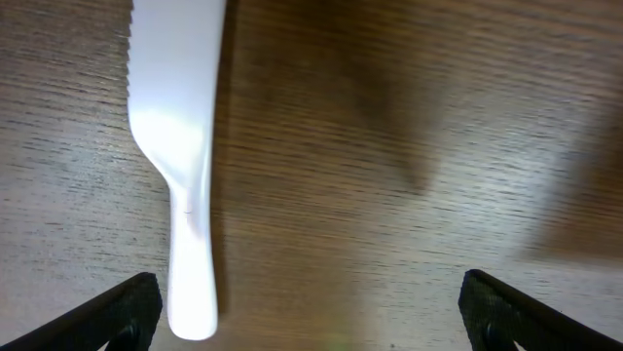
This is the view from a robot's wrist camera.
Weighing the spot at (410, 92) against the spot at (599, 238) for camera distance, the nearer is the spot at (410, 92).
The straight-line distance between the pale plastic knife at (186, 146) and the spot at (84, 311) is 46 millimeters.
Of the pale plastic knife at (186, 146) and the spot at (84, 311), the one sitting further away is the pale plastic knife at (186, 146).
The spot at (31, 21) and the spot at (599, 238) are 185 millimeters apart.
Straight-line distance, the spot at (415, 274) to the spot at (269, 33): 105 millimeters.
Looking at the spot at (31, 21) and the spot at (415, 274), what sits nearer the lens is the spot at (31, 21).
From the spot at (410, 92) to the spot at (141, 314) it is 94 millimeters.
